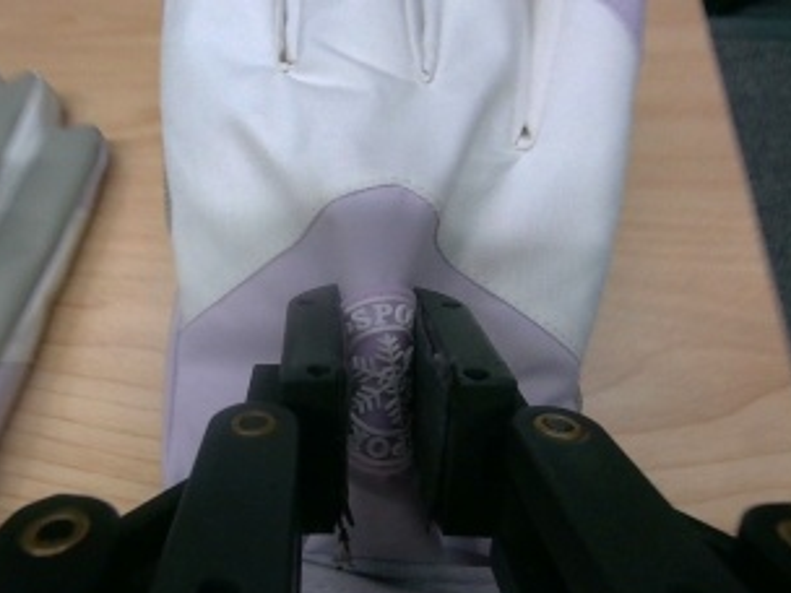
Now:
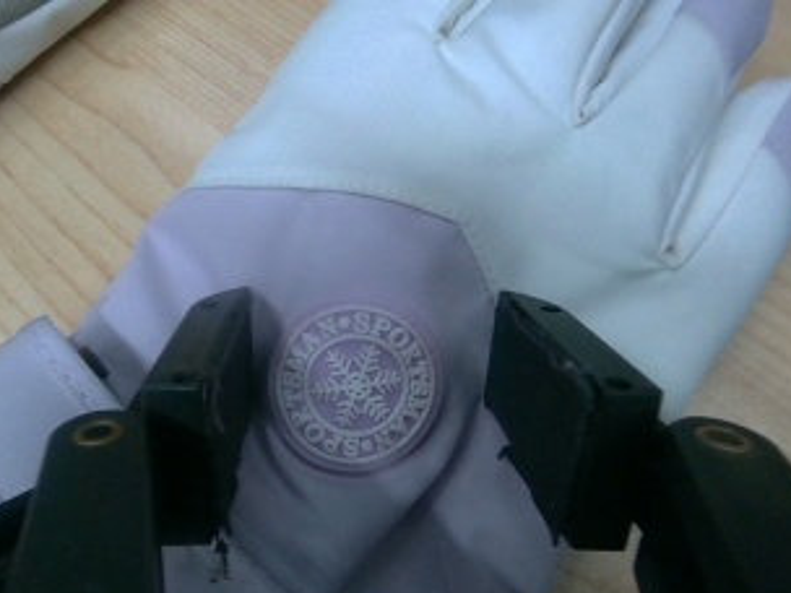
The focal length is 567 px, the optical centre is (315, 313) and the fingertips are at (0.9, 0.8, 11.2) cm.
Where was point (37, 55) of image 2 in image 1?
[42, 331]
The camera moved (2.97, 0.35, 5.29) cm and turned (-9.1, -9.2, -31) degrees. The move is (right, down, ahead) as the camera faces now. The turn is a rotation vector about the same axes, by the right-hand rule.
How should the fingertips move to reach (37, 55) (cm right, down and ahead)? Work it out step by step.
In image 1: (42, 331)
Lens distortion: small
Without the rotation = (42, 331) rotated by (9.1, 9.2, 31) degrees = (189, 131)
Parallax in x = 189 - 37 = 152 px
Pixels from centre = 189 - 315 = -126 px
Depth = (focal length * move right - pixels from centre * move ahead) / parallax = (567 * 2.97 - (-126) * 5.29) / 152 = (1683.99 - (-666.54)) / 152 = 2350.53 / 152 = 15.5 cm
Right of the camera = (x - centre x) * depth / focal length = (37 - 315) * 15.5 / 567 = -7.6 cm
Down from the camera = (y - centre y) * depth / focal length = (55 - 313) * 15.5 / 567 = -7.1 cm
From the fingertips = (right, down, depth) - fingertips = (-7.6, -7.1, 15.5) - (0.9, 0.8, 11.2) = (-8.5, -7.9, 4.3) cm
Between the fingers? no
